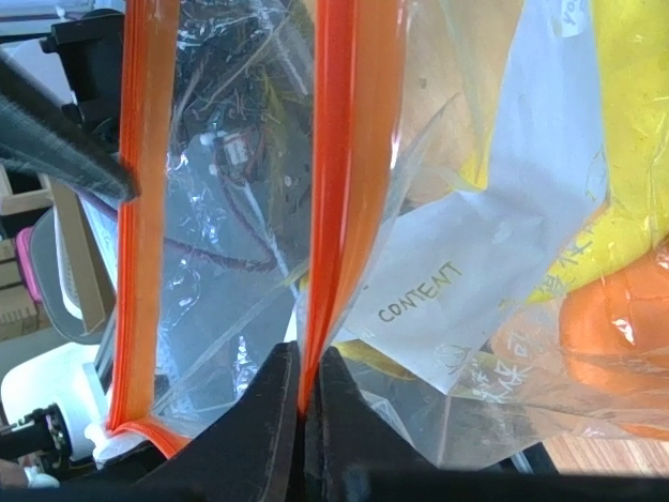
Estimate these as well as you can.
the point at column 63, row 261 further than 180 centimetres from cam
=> No
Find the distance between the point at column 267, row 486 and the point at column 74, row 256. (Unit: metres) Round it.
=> Best guess: 1.26 metres.
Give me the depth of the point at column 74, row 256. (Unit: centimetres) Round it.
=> Maybe 124 centimetres.
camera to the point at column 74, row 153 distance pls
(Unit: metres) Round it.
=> It's roughly 0.15 metres from the lens.
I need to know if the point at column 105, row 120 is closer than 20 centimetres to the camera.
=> No
